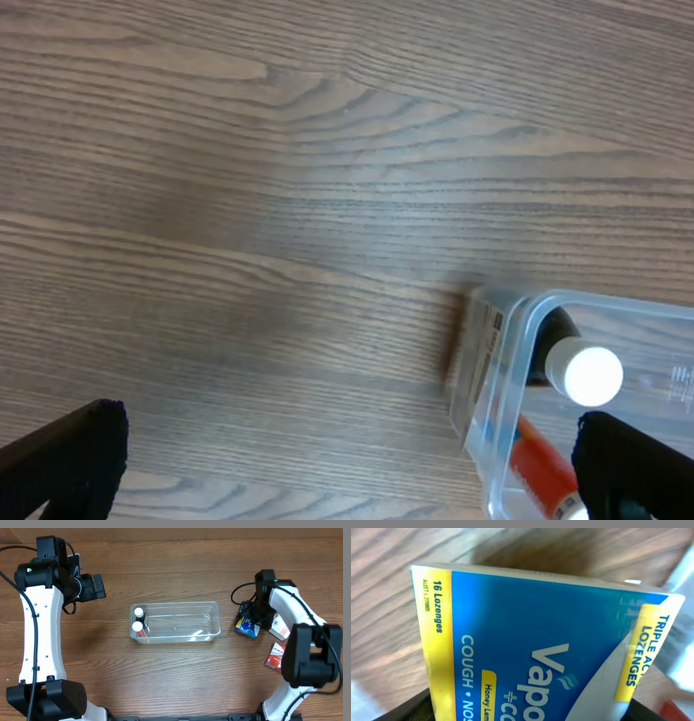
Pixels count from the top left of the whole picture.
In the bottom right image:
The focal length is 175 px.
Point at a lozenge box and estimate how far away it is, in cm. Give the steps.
Location: (538, 646)
Edges: (421, 642), (663, 642)
Size in the image = 663 - 421 = 242 px
Physical size ≈ 7.8 cm
Depth = focal length × physical size / size in the image = 175 × 7.8 / 242 = 5.6 cm
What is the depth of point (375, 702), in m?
0.148
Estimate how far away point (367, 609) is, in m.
0.114
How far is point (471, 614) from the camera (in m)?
0.053
